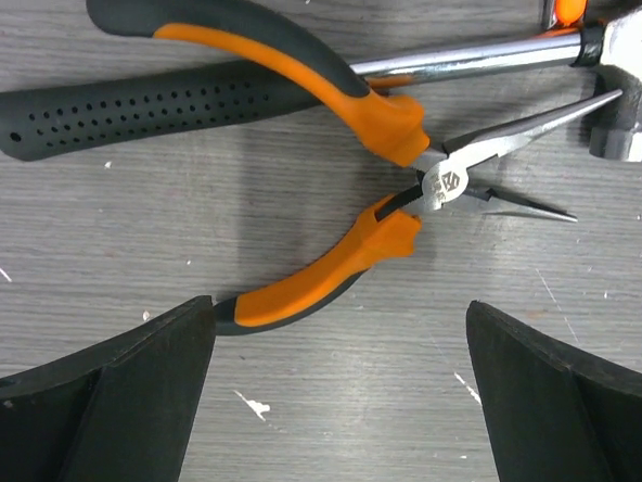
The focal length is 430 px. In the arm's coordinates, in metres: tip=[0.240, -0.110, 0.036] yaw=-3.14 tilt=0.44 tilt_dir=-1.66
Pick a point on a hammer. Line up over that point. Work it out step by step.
Hammer: at (636, 48)
Going straight down, the gripper lands at: (339, 294)
Gap right in the image ≈ 0.086 m
Gap up in the image ≈ 0.084 m
Image right, in the arm's axes = (cos(yaw), sin(yaw)) = (cos(-3.14), sin(-3.14)) = (-1.000, -0.002)
Image up, in the arm's axes = (-sin(yaw), cos(yaw)) = (0.002, -1.000)
Move = gap right × image right + gap up × image up = 0.086 × (-1.000, -0.002) + 0.084 × (0.002, -1.000) = (-0.086, -0.084) m
Goal = tip + move = (0.240, -0.110) + (-0.086, -0.084) = (0.154, -0.194) m
Length of the move = √((-0.086)² + (-0.084)²) = 0.120 m
Lined up before moving (within 0.02 m)? 0.120 ≥ 0.02, so no
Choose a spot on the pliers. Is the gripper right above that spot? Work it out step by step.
Pliers: at (233, 24)
Going straight down, the gripper lands at: (339, 294)
Gap right in the image ≈ -0.026 m
Gap up in the image ≈ 0.086 m
Image right, in the arm's axes = (cos(yaw), sin(yaw)) = (cos(-3.14), sin(-3.14)) = (-1.000, -0.002)
Image up, in the arm's axes = (-sin(yaw), cos(yaw)) = (0.002, -1.000)
Move = gap right × image right + gap up × image up = -0.026 × (-1.000, -0.002) + 0.086 × (0.002, -1.000) = (0.026, -0.086) m
Goal = tip + move = (0.240, -0.110) + (0.026, -0.086) = (0.266, -0.196) m
Length of the move = √(0.026² + (-0.086)²) = 0.090 m
Lined up (within 0.02 m)? 0.090 ≥ 0.02, so no
